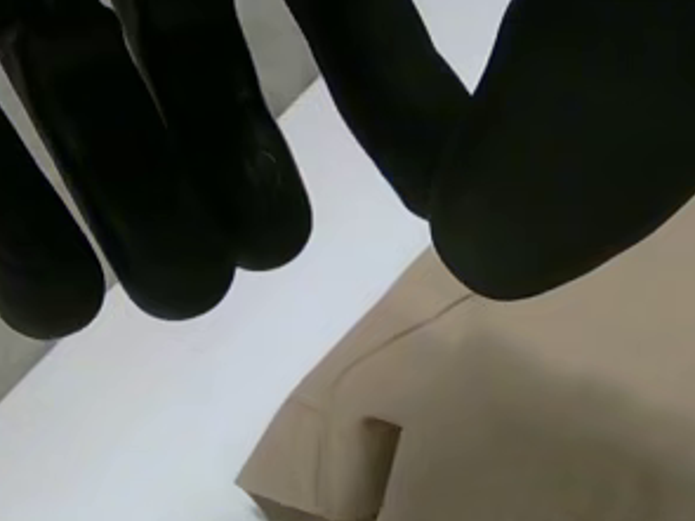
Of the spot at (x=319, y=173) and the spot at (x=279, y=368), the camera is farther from the spot at (x=319, y=173).
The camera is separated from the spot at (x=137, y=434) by 0.394 m.
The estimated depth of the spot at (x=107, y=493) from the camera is 0.370 m.
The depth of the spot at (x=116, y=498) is 0.360 m.
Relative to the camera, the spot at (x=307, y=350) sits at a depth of 0.357 m.
